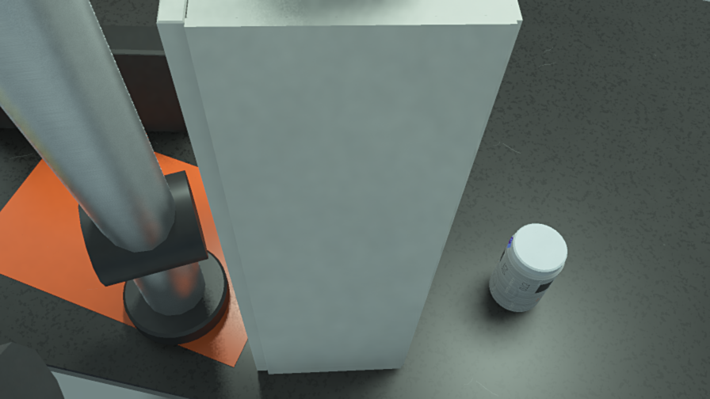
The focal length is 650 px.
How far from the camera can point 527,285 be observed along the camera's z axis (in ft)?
2.694

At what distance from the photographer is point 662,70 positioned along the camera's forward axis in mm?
1151

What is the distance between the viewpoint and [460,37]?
34.6cm

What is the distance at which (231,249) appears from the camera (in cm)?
54.8

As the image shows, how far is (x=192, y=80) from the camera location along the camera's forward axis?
36.9 centimetres

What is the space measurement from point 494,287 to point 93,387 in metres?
1.170

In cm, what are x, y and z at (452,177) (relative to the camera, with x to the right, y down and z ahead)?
(7.0, -1.6, 46.4)

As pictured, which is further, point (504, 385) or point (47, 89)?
point (504, 385)

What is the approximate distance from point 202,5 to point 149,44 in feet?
2.756

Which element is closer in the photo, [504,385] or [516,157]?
[504,385]

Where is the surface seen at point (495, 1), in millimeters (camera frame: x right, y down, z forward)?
(75, -106, 349)

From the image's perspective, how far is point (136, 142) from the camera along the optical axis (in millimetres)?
507

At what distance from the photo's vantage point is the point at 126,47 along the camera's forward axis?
1109 millimetres

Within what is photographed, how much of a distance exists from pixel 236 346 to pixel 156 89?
37.5 cm

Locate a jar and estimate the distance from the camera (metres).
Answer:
(528, 267), 0.792 metres

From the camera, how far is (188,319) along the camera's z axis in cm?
83.6

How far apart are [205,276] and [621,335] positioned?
0.570 m

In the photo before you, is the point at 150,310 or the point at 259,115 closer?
the point at 259,115
